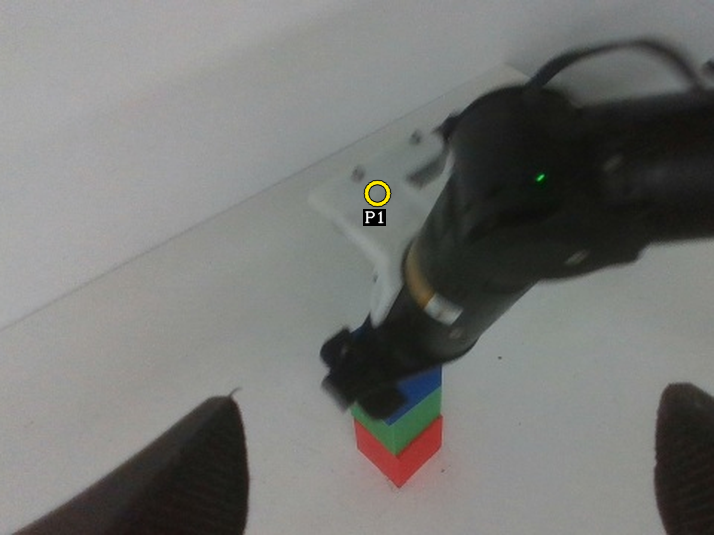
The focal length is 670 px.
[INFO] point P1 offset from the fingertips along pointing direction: 9 inches
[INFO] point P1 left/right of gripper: left
